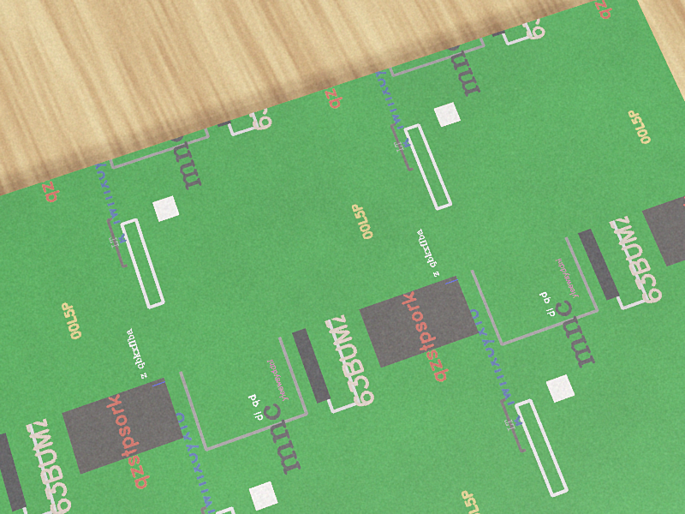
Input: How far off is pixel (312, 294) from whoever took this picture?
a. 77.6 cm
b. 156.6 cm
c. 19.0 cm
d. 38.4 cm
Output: d
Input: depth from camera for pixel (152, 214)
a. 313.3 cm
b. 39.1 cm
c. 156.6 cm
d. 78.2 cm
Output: b
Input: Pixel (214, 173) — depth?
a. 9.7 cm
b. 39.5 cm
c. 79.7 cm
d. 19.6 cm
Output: b
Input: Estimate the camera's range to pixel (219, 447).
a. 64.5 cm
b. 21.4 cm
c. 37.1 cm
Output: c
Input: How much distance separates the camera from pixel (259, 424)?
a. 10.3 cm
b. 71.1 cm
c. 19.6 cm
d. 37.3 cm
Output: d
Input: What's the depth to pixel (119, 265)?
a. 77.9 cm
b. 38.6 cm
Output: b
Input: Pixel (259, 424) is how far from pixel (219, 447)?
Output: 1.3 cm.
